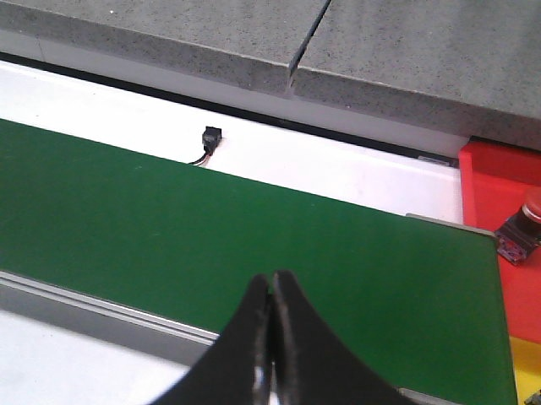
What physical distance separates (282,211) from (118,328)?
0.157 metres

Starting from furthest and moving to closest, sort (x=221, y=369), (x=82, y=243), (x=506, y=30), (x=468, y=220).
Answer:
(x=506, y=30) → (x=468, y=220) → (x=82, y=243) → (x=221, y=369)

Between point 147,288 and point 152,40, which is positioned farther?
point 152,40

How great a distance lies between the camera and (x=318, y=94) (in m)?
0.492

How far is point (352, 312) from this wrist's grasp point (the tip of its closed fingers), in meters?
0.197

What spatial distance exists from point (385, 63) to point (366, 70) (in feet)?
0.104

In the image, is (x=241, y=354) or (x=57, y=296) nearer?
(x=241, y=354)

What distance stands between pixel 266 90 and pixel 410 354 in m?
0.342

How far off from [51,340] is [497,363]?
13.03 inches

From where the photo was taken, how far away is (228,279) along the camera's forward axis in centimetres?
30.8

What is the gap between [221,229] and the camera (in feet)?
1.115

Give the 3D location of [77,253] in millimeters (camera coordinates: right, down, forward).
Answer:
(-143, 46, 314)

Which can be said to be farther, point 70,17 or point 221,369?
point 70,17

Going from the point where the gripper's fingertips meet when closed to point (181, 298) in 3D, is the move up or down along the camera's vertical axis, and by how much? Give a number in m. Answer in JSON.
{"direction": "down", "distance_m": 0.043}

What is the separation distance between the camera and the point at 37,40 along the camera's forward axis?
1.881ft

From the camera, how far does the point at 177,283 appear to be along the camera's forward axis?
302mm

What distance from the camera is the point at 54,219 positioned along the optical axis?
1.096ft

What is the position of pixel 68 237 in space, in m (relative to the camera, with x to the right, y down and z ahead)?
(-0.153, 0.035, 0.323)

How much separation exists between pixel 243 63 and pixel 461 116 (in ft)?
0.827

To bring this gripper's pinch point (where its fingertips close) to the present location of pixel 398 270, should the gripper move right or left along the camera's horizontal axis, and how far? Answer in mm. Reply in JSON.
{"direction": "right", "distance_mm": 98}

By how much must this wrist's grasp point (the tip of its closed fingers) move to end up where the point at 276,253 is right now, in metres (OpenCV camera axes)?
(0.004, 0.016, 0.210)

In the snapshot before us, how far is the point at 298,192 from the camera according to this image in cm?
37.2

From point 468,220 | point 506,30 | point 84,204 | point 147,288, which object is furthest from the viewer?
point 506,30

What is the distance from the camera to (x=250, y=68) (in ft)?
1.614

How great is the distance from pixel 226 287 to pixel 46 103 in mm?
403

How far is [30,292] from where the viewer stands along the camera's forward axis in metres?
0.304

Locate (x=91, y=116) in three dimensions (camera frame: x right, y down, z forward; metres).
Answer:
(-0.226, -0.097, 0.538)
